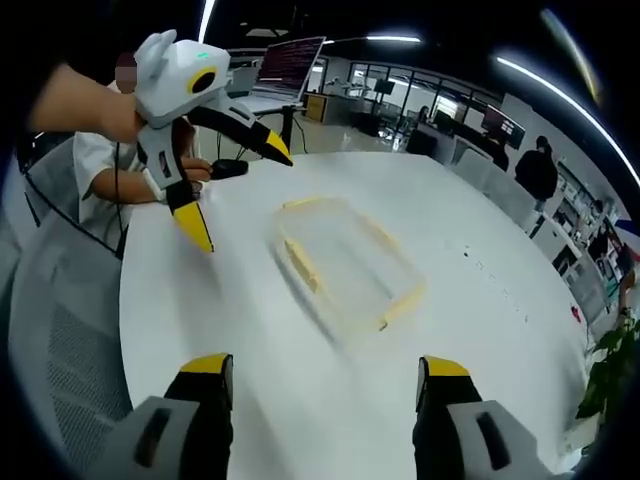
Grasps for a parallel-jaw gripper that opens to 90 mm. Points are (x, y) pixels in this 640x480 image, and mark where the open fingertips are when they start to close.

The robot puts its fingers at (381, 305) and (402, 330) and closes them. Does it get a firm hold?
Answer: Yes

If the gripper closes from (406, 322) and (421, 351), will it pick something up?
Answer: No

